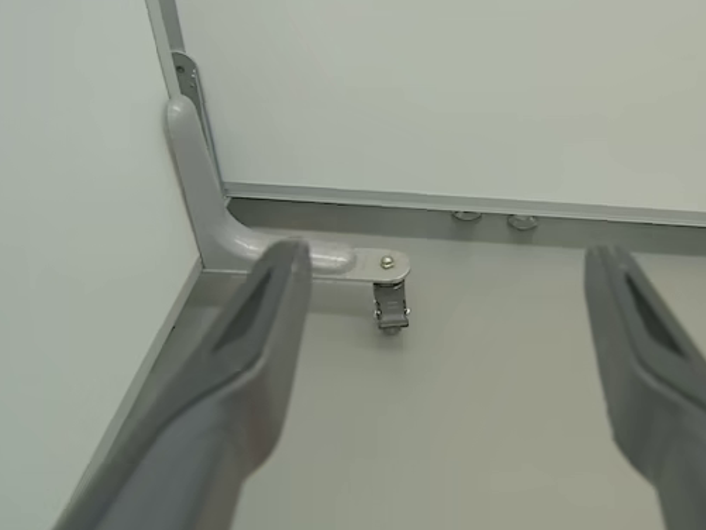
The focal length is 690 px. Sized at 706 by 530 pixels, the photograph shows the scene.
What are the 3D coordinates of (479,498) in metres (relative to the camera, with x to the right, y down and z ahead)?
(0.116, 0.212, 0.609)

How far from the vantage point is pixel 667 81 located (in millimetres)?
689

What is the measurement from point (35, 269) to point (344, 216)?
531 mm

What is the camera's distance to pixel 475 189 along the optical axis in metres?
0.81

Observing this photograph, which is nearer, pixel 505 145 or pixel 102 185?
pixel 102 185

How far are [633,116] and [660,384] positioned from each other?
0.71 m

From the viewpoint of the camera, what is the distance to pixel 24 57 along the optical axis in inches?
17.99

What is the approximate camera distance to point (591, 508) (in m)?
0.59

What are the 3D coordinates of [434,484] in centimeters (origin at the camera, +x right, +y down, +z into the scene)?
(7.7, 20.3, 62.6)

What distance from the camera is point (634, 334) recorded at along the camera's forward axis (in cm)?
9.3

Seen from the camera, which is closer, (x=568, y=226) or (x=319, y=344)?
(x=319, y=344)

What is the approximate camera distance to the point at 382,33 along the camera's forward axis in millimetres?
719

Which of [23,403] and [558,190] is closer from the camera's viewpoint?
[23,403]

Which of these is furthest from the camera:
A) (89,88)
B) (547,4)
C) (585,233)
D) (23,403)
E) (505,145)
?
(585,233)

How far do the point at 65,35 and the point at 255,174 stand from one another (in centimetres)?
37.4

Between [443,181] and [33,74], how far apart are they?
0.47 m

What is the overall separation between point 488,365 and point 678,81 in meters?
0.36

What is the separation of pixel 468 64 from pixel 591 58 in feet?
0.42

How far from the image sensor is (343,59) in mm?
747

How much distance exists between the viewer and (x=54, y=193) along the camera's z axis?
1.637ft

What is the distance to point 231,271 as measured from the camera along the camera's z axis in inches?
30.05

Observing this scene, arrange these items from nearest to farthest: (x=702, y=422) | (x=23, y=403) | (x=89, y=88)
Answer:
(x=702, y=422) < (x=23, y=403) < (x=89, y=88)

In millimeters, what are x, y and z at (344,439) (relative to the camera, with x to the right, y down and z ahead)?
(-6, 170, 673)
